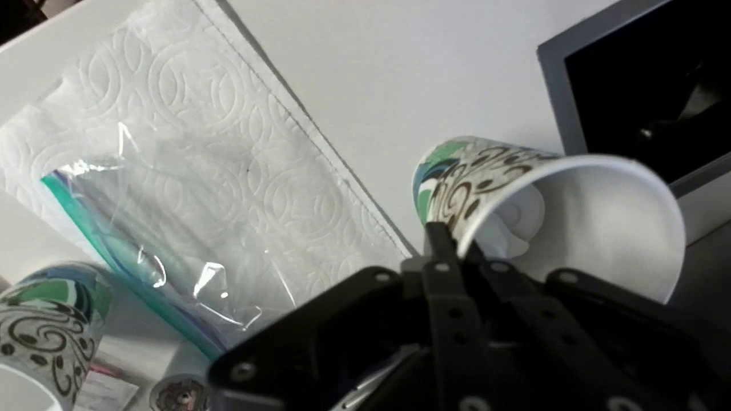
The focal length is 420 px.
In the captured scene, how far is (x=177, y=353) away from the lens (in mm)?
339

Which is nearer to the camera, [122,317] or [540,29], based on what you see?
[540,29]

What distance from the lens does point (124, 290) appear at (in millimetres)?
318

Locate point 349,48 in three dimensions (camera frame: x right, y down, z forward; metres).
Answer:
(-0.013, -0.106, 0.279)

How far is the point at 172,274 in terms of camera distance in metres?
0.320

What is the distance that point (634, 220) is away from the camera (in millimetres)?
168

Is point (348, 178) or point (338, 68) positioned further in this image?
point (348, 178)

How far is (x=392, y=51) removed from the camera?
0.933ft

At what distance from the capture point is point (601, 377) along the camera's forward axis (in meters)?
0.075

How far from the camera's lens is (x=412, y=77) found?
0.294m

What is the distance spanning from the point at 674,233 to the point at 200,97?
10.47 inches

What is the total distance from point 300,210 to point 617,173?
21.5 cm

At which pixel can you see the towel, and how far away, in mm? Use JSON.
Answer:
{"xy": [195, 85], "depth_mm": 271}

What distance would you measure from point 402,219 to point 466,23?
0.150 meters

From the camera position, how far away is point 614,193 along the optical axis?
172 millimetres

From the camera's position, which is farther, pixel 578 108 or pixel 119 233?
pixel 578 108

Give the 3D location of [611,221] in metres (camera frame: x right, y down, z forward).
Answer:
(0.104, 0.006, 0.179)

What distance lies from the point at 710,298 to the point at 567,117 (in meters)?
0.229
